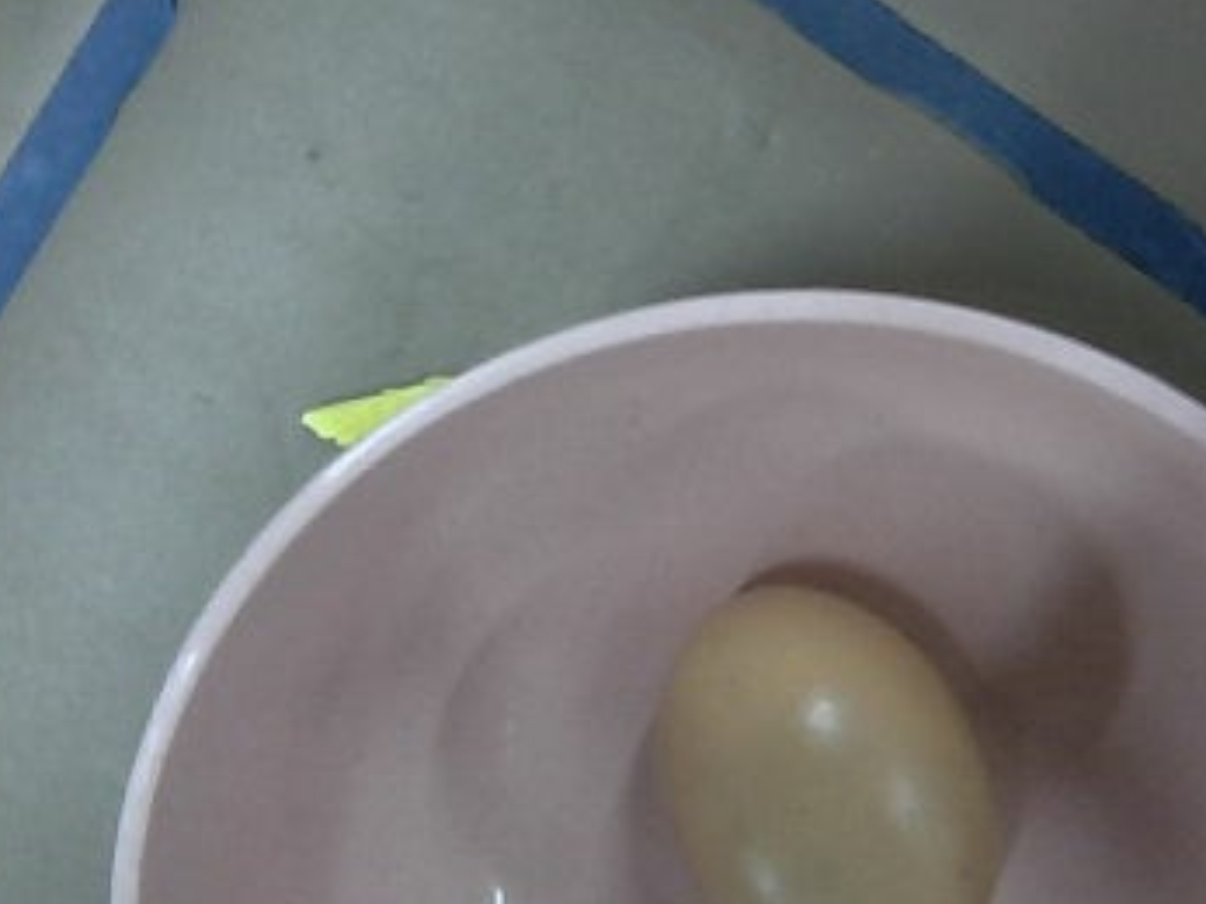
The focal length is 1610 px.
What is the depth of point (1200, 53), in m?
0.224
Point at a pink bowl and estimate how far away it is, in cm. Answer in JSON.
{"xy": [394, 745], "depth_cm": 22.0}
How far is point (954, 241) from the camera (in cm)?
22.9
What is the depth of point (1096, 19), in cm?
22.4
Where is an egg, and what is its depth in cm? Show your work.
Location: (818, 763)
Edges: (690, 864), (967, 726)
Size in pixels = sqrt((967 - 690)^2 + (864 - 726)^2) = 309 px
Real size: about 4.1 cm
Distance from the camera = focal length * real size / size in pixels = 1610 * 4.1 / 309 = 21.4 cm
